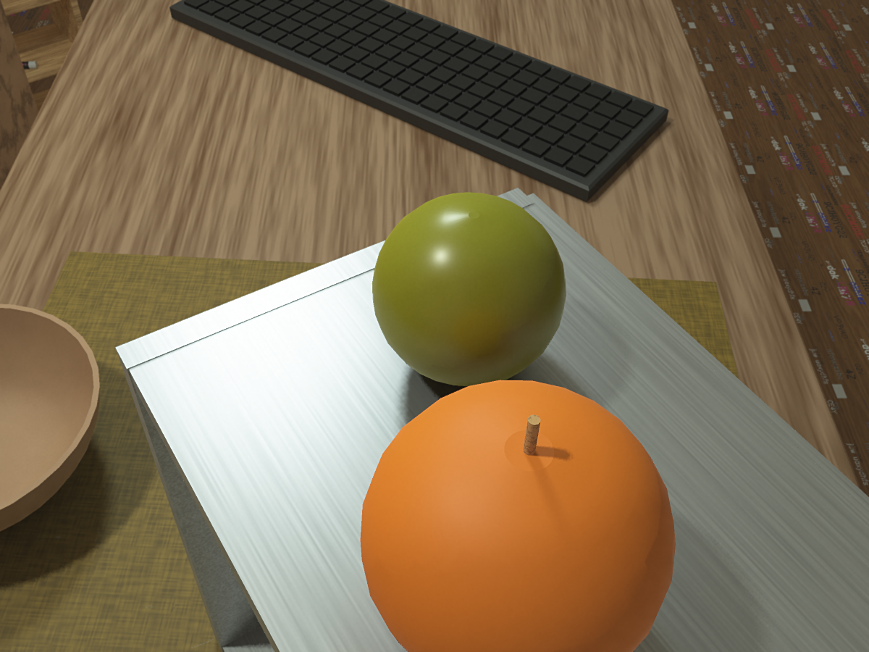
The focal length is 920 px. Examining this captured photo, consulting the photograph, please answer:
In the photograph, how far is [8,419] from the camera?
1.719ft

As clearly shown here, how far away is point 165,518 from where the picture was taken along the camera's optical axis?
487 mm

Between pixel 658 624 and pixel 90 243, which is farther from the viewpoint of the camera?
pixel 90 243

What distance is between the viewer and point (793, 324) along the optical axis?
1.955 feet

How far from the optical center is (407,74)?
75.8 cm

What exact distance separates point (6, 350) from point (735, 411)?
1.371 ft

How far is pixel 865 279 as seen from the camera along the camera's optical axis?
1.863m

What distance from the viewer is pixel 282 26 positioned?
80.7 centimetres

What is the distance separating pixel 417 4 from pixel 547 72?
0.581 feet

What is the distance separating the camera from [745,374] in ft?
1.858

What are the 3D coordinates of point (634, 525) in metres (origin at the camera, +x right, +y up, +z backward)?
(0.040, -0.040, -0.185)

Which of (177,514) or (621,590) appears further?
(177,514)

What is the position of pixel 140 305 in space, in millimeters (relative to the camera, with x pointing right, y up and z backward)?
(-189, 13, -594)

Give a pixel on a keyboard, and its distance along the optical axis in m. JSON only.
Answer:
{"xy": [445, 83], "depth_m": 0.754}

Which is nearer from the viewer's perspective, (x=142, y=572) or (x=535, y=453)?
(x=535, y=453)

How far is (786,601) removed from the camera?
23.7 centimetres

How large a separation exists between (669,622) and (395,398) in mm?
100

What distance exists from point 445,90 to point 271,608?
57.5 cm
